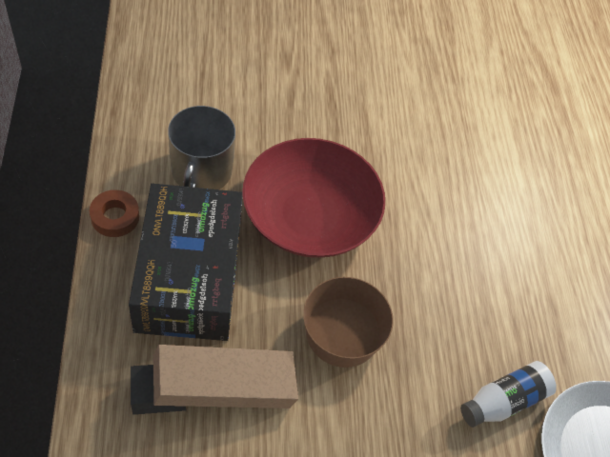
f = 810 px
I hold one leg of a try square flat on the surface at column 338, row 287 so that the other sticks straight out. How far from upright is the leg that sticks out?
About 80 degrees.

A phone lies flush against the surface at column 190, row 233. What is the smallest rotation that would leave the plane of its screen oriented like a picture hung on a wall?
About 90 degrees.

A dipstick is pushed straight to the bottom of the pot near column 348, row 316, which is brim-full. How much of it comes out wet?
About 4.3 cm.

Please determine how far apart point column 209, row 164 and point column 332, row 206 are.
About 18.7 cm.

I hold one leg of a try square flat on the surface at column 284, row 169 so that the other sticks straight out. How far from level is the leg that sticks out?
About 52 degrees.

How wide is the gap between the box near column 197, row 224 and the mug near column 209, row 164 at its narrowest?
About 1.4 cm.

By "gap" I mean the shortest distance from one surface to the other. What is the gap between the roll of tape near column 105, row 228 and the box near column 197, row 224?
About 1.9 cm.

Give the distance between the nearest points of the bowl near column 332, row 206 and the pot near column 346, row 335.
About 3.3 cm.

